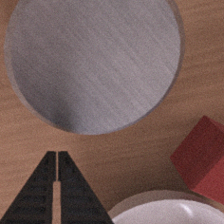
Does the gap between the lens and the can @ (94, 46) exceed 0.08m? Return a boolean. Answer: true
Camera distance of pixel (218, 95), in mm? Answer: 186mm
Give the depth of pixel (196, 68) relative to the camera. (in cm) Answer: 17.4cm
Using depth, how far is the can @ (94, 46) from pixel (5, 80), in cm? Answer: 6.7cm
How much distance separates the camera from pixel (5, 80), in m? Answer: 0.155m
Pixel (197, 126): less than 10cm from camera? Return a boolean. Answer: false
